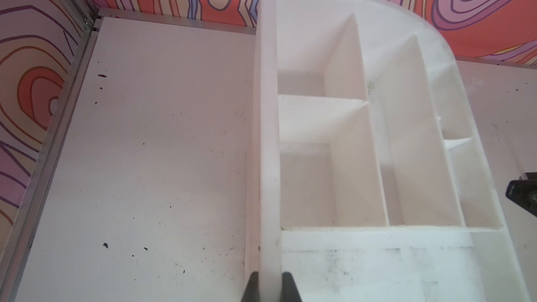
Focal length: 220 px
### is the white compartmented organizer at (x=378, y=275) left of the jaws
True or false?
false

### If the end effector travels 1.8 cm straight along where it's pointed, does it stop short of the white compartmented organizer at (x=378, y=275)? True or false?
true

